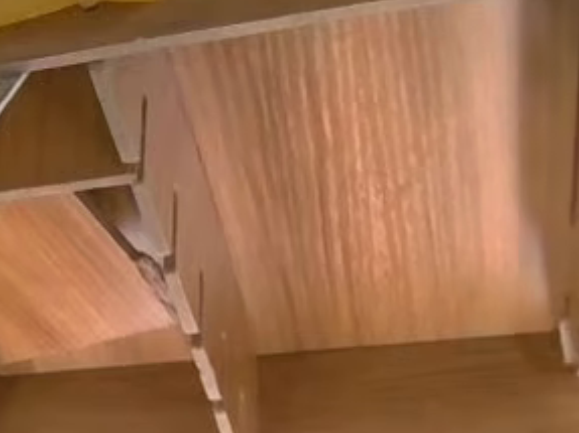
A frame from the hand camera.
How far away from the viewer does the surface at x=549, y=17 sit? 19.5 cm
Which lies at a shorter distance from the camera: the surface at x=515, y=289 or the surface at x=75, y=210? The surface at x=75, y=210
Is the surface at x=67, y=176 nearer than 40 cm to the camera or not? Yep
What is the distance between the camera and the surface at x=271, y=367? 26.1 cm
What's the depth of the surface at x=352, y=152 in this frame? 21.9 cm
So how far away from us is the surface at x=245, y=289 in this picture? 24.7 cm
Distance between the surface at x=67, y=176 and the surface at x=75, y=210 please 2.3 cm
